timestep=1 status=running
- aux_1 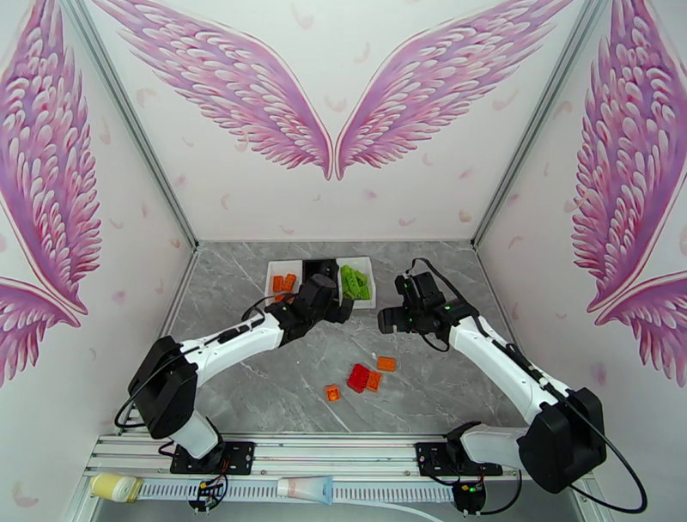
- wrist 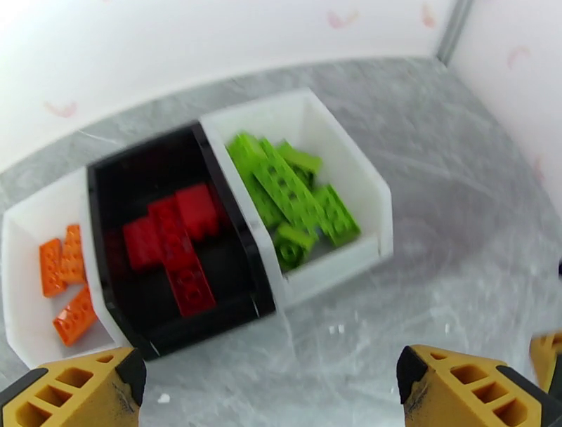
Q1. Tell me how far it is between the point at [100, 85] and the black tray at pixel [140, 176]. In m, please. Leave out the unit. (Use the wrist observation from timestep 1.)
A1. 0.217

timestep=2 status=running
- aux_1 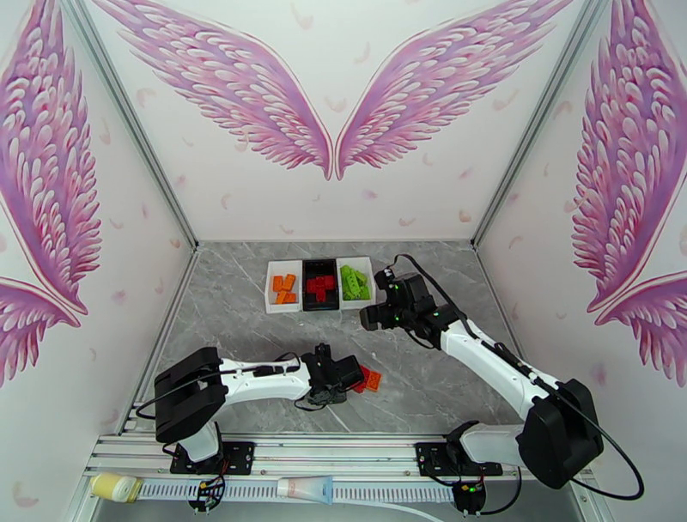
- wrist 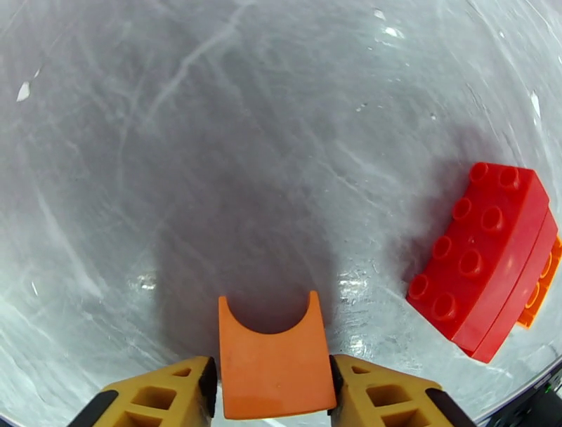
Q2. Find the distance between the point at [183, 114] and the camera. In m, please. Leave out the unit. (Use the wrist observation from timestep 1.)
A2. 0.373

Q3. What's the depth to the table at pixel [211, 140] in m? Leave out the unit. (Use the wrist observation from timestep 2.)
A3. 0.081

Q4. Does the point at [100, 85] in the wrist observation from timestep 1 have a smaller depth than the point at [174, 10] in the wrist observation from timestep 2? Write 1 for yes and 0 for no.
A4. 0

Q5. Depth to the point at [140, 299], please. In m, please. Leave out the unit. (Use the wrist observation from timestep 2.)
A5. 0.089

